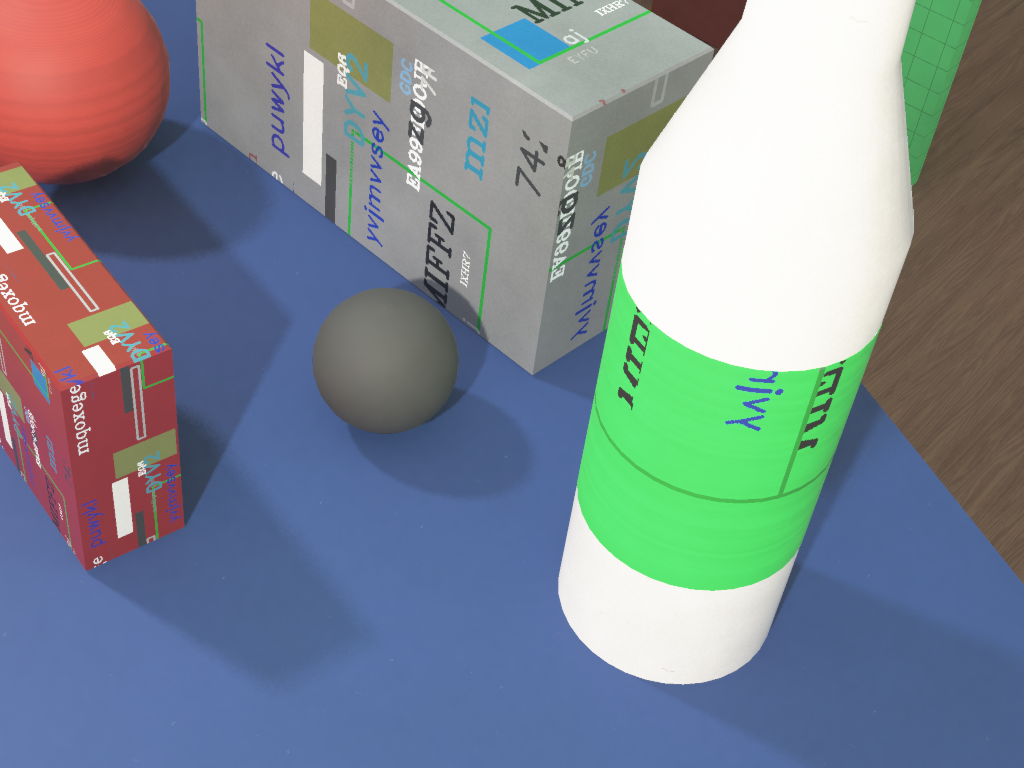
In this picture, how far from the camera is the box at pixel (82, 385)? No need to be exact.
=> 365 millimeters
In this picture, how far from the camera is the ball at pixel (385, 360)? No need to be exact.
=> 428 millimeters
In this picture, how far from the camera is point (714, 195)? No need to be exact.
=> 306 millimeters
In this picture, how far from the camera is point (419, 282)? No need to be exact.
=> 504 millimeters
